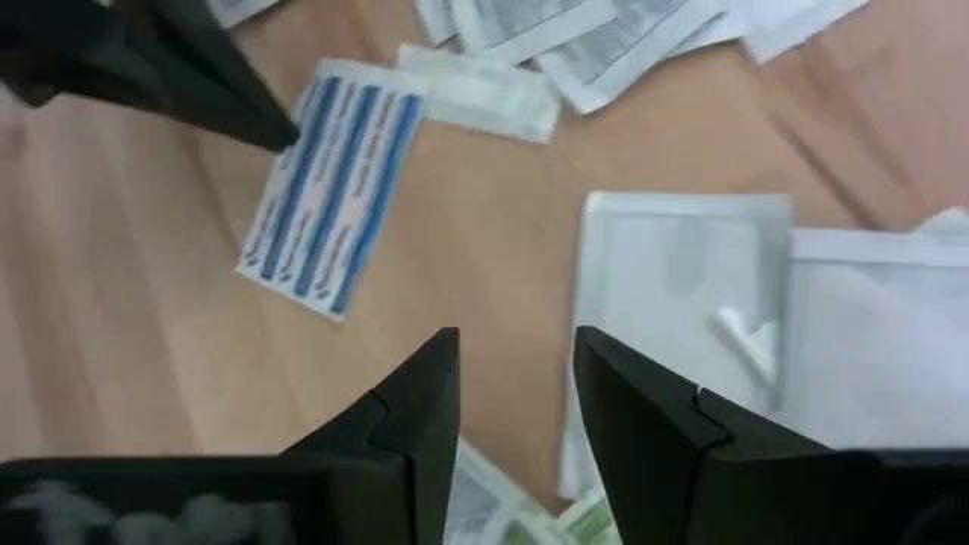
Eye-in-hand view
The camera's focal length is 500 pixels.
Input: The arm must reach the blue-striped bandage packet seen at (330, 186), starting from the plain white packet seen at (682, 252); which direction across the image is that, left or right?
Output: Left
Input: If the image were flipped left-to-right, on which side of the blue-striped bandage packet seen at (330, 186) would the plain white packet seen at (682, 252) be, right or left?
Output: Left
